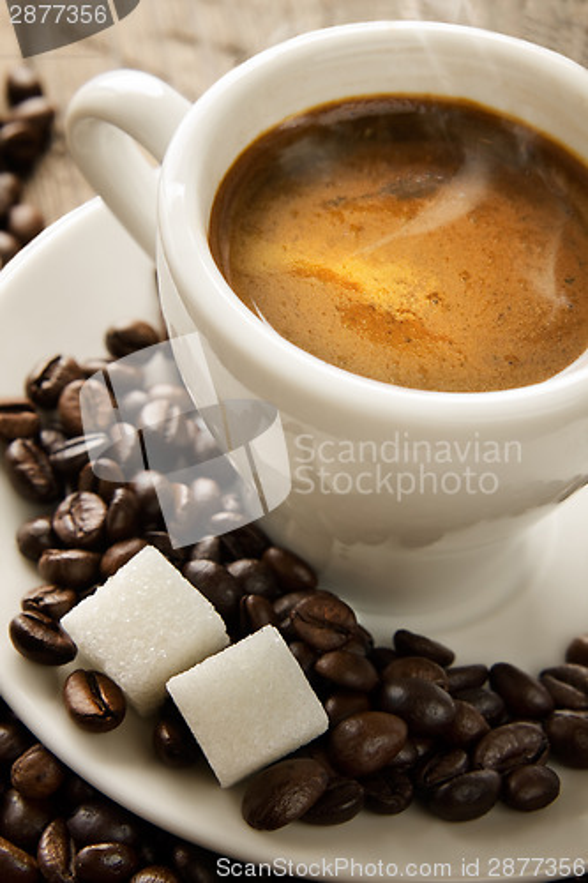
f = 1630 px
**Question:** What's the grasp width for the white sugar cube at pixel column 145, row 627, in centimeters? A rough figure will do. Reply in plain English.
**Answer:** 2 cm, roughly.

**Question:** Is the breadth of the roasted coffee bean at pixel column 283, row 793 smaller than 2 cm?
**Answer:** Yes

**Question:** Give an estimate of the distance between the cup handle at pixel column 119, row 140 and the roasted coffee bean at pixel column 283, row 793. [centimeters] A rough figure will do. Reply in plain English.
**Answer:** roughly 9 cm

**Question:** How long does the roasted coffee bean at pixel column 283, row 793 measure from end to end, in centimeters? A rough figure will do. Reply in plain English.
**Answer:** 1 cm end to end.

